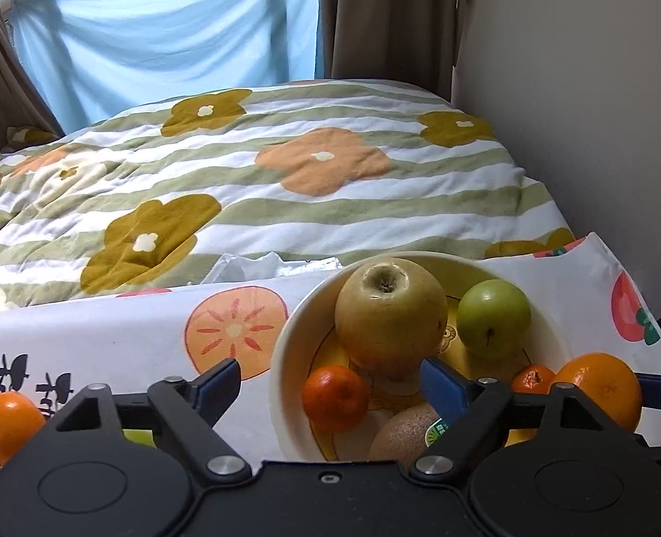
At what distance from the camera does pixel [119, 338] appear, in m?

0.246 metres.

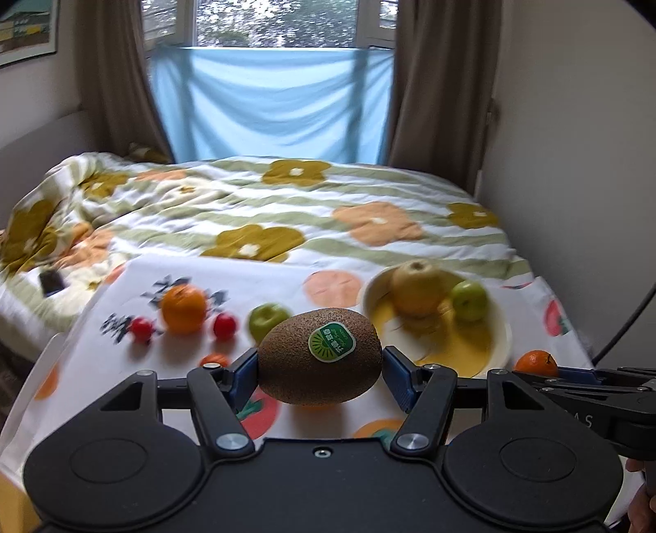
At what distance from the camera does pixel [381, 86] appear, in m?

1.329 metres.

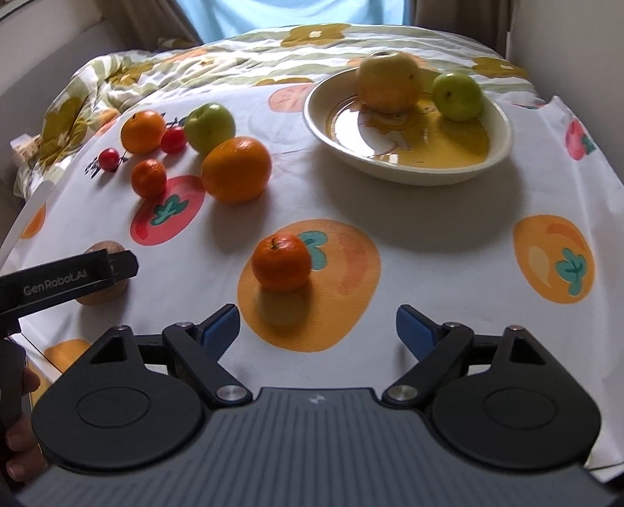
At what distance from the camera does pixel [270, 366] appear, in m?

0.157 metres.

